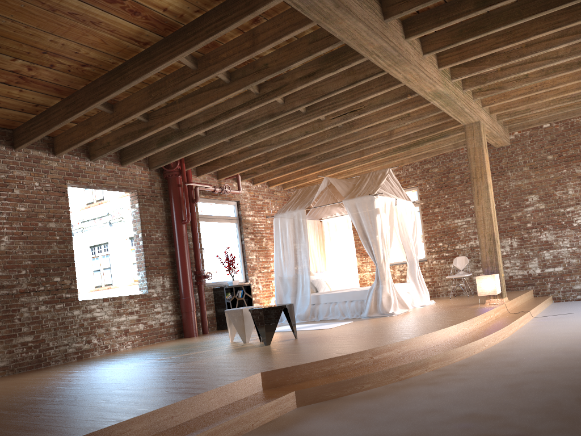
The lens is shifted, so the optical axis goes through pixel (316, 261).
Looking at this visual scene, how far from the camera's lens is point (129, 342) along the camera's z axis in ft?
27.1

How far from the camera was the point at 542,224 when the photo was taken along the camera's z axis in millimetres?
10491

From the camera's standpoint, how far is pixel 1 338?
21.7 ft

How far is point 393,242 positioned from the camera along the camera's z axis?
1239 cm

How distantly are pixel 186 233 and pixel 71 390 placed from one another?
4.73m

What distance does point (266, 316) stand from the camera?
6.48 m

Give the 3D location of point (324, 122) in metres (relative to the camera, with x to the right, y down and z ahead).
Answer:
(0.14, -2.32, 8.41)

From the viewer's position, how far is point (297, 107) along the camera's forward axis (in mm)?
7285

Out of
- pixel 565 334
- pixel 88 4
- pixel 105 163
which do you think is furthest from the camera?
pixel 105 163

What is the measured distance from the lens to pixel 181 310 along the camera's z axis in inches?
358

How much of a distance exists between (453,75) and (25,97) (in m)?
5.70

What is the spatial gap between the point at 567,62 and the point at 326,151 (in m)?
4.32

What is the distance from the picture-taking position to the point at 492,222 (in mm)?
8493

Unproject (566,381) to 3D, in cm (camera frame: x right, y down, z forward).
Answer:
(206, 99, 410)

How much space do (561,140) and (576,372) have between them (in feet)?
24.1

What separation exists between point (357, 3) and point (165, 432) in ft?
13.5

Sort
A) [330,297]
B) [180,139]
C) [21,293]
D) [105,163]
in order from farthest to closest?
[330,297]
[105,163]
[180,139]
[21,293]

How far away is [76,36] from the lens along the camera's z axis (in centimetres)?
508

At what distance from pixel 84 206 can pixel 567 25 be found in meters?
26.2

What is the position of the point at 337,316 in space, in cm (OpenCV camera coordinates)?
(40, 100, 903)

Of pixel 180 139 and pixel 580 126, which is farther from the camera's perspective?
pixel 580 126

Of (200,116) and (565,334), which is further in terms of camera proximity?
(200,116)

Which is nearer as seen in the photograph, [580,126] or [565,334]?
[565,334]
